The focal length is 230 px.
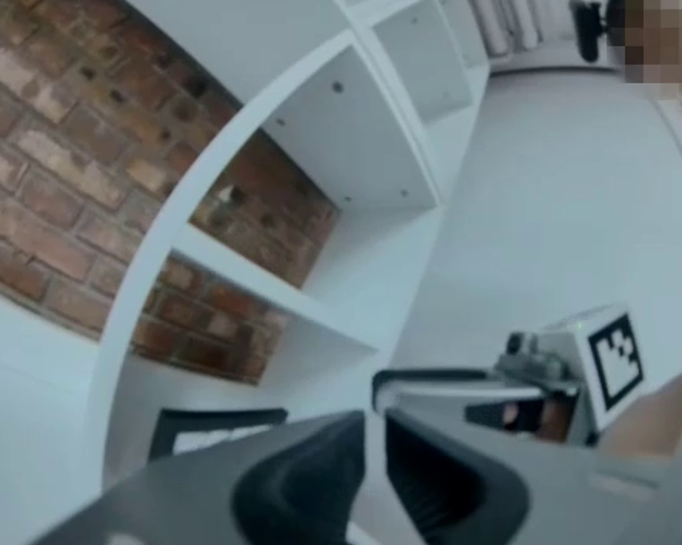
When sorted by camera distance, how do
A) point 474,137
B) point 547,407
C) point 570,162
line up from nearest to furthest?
1. point 547,407
2. point 570,162
3. point 474,137

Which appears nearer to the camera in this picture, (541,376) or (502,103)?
(541,376)

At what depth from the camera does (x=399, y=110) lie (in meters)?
0.25

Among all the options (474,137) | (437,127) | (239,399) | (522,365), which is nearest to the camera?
(522,365)

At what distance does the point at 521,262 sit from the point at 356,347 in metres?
0.56

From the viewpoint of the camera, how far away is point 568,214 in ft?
1.68

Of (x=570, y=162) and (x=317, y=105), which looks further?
(x=570, y=162)

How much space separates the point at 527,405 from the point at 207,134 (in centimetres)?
57.2

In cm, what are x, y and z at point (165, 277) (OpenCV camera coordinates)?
(-31.2, 0.4, 37.1)

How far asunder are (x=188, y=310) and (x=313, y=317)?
331 mm

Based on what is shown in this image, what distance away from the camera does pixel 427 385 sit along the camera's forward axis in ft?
0.42

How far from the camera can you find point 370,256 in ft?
1.30

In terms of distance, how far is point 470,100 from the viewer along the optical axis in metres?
0.44

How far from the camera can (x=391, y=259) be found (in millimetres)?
364

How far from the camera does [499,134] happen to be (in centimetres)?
82.4

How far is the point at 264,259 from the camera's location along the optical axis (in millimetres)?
500

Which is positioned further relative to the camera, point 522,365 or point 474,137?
point 474,137

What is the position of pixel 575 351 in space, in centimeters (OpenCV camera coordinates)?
(13.5, 4.4, 9.0)

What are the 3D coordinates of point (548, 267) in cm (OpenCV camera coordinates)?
(56.9, -2.7, 49.3)

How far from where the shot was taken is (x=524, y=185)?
64.9 cm

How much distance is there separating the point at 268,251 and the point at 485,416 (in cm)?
48.8

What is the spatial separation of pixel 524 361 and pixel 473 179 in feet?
2.88

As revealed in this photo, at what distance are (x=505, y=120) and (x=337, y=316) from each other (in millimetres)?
1256
